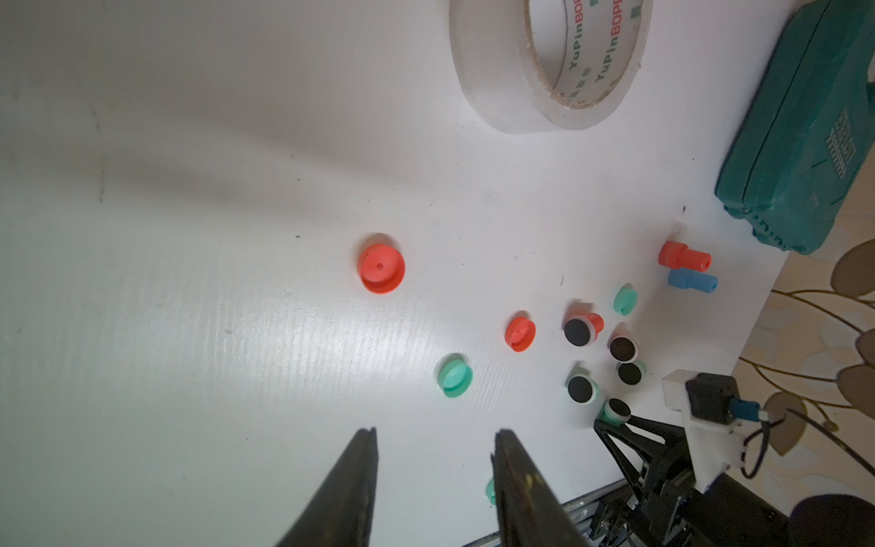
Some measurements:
(1) How far would the fingers have to move in a straight line to touch the tape roll near <563, 37> (meters)?
Solution: 0.225 metres
(2) How much farther forward along the tool axis is the small red plastic cap near <381, 260> than the fingertips (meters)?
Solution: 0.095 metres
(3) Gripper needs to go left or right to reach the small red plastic cap near <381, 260>?
Solution: Left
